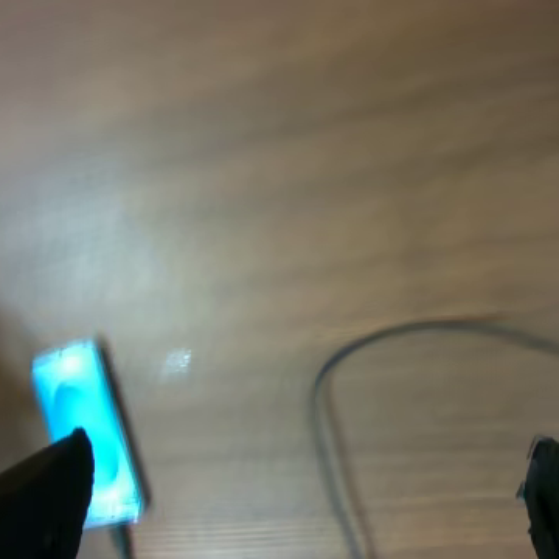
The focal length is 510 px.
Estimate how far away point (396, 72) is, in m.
0.349
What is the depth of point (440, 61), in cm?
34.2
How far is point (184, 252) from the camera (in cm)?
39.3
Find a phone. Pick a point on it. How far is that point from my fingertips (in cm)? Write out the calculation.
Where the fingertips would meet: pixel (309, 463), depth ≈ 9.5 cm
Phone: pixel (75, 388), depth ≈ 41.7 cm
Ahead = object depth − fingertip depth = 41.7 − 9.5 = 32.2 cm
Right of the fingertips ≈ -19.5 cm
Down from the fingertips ≈ 5.7 cm
Straight-line distance = √(ahead² + right² + down²) = √(32.2² + (-19.5)² + 5.7²) = 38.1 cm
